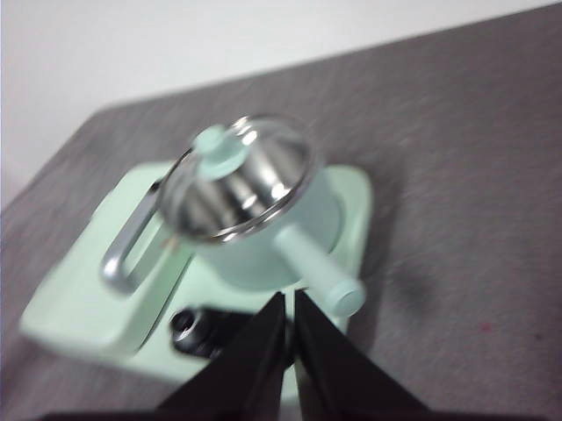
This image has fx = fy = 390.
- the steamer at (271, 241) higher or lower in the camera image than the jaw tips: higher
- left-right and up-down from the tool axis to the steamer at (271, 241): left by 1.4 centimetres, then down by 6.7 centimetres
